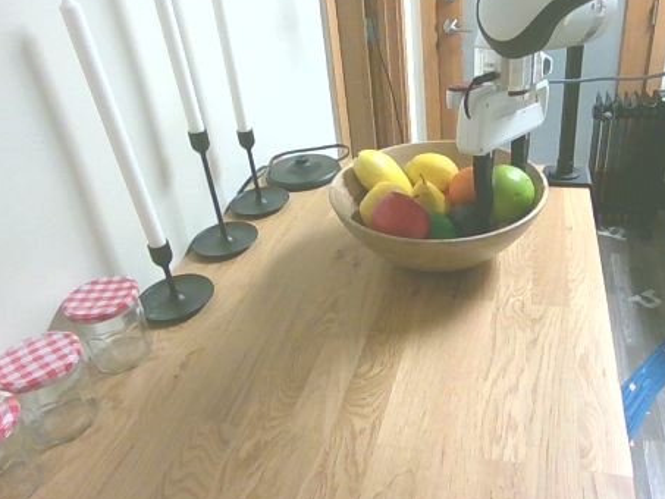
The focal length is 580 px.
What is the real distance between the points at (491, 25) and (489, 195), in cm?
24.9
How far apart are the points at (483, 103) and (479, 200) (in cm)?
15.1
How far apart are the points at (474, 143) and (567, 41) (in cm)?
15.6
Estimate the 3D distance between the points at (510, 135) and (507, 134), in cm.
1.0
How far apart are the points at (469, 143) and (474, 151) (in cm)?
1.3
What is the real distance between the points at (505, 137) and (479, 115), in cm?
7.8
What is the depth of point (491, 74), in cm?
72.9
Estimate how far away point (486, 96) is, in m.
0.701
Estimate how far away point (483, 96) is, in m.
0.700
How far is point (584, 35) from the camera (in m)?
0.646
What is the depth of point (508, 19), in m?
0.586
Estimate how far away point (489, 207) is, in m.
0.792
